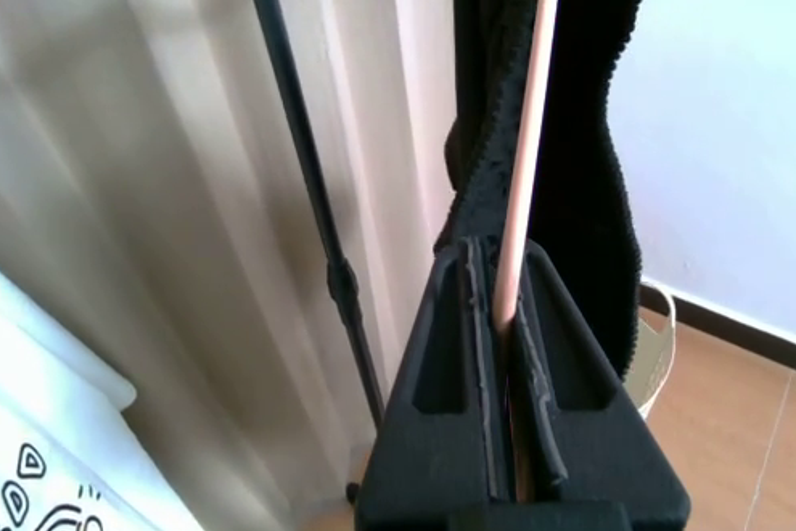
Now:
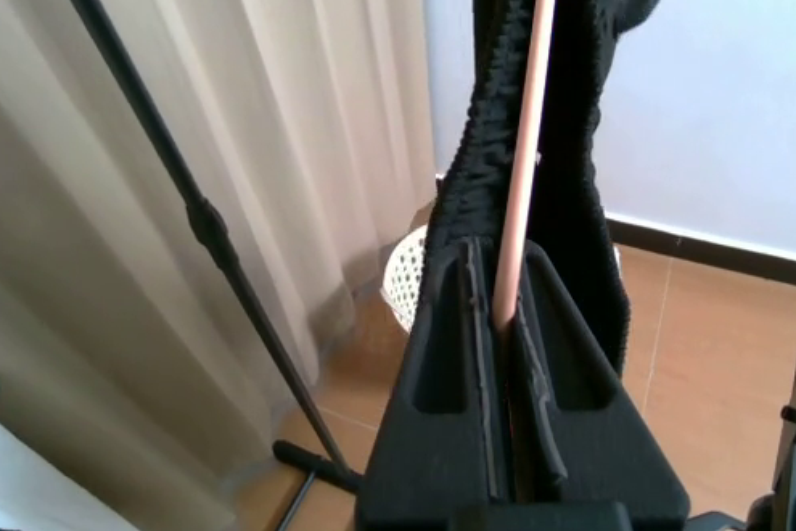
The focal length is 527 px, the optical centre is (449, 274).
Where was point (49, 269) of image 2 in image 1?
[196, 295]
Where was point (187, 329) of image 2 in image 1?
[296, 363]
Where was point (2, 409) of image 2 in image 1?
[135, 417]
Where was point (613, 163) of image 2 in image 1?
[733, 260]
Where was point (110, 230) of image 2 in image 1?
[252, 267]
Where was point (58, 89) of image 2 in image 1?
[239, 142]
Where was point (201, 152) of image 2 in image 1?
[342, 204]
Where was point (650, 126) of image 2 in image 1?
[787, 229]
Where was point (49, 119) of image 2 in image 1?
[225, 167]
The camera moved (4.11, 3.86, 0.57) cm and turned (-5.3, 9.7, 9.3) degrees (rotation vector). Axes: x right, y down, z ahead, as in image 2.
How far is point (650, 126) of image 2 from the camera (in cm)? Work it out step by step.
Match in image 1: (787, 229)
Lens distortion: small
Without the rotation = (787, 229) rotated by (5.3, -9.7, -9.3) degrees = (663, 142)
Disparity in y = 142 - 126 = 16 px
Pixels from centre = 142 - 274 = -132 px
Depth = (focal length * move down - pixels from centre * move ahead) / disparity = (527 * 3.86 - (-132) * 0.57) / 16 = (2034.22 - (-75.24)) / 16 = 2109.46 / 16 = 131.8 cm
